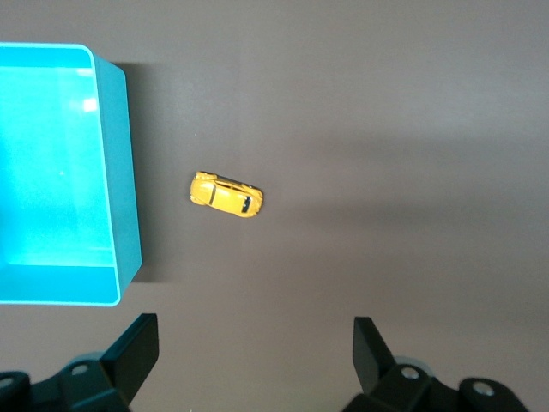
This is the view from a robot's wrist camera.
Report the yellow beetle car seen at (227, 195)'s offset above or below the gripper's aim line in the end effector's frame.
Up 55 mm.
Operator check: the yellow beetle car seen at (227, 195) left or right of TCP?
Left.
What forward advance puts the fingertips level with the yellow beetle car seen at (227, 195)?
312 mm.
